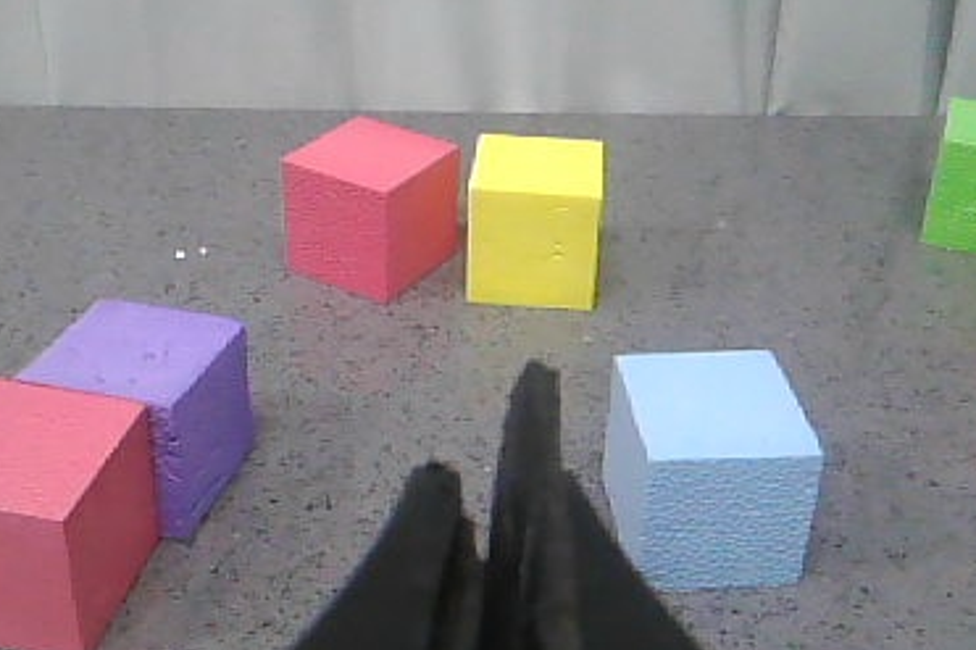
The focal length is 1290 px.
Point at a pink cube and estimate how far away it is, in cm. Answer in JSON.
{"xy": [374, 188], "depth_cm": 57.8}
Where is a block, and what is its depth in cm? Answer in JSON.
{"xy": [17, 509], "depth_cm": 38.6}
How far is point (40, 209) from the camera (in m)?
0.674
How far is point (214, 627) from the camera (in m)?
0.429
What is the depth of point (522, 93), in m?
0.809
